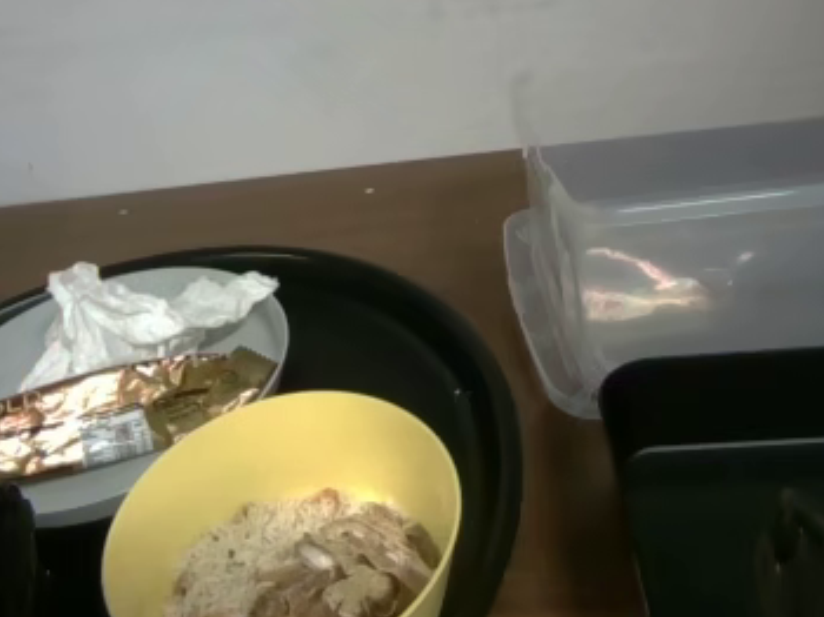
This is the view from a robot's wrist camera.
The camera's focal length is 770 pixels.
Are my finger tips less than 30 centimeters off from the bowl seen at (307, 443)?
yes
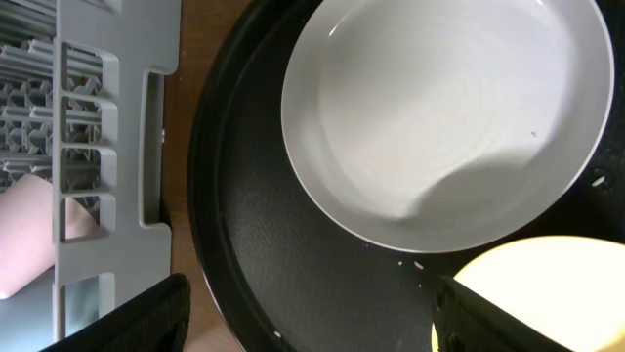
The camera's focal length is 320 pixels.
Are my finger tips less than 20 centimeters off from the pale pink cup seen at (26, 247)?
no
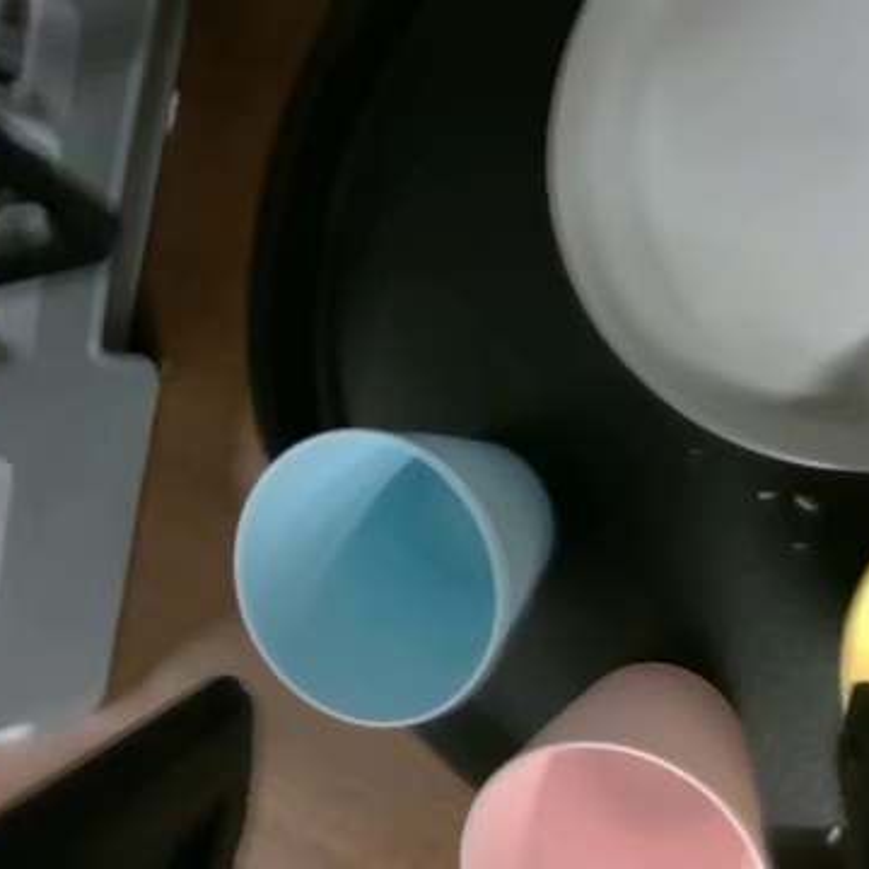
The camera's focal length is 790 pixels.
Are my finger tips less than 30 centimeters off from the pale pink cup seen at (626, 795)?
yes
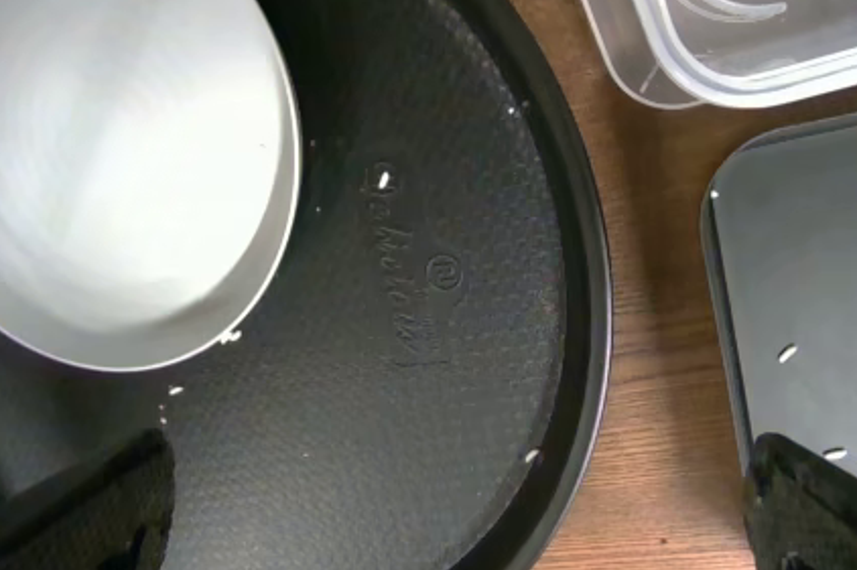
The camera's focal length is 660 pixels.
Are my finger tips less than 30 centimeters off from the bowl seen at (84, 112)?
yes
